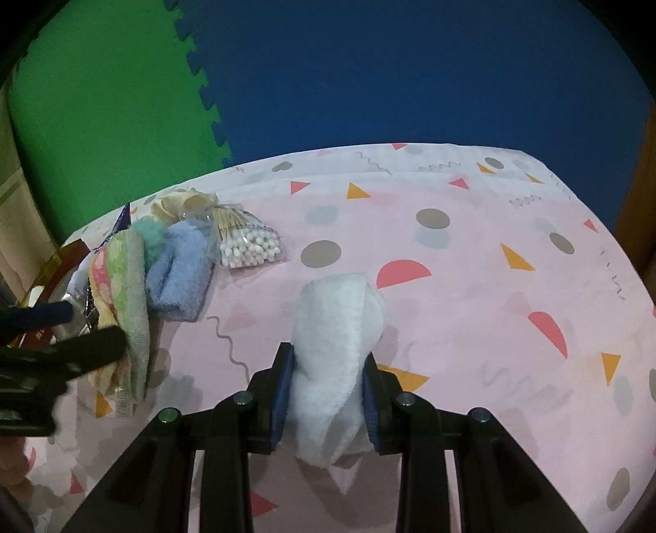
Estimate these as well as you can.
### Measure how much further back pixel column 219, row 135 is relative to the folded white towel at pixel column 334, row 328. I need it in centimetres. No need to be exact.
26

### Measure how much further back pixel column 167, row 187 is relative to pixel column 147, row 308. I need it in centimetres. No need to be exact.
26

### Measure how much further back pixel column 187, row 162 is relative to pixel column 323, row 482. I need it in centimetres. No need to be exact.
30

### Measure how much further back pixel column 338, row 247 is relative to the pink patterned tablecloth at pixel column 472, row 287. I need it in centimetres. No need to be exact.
5

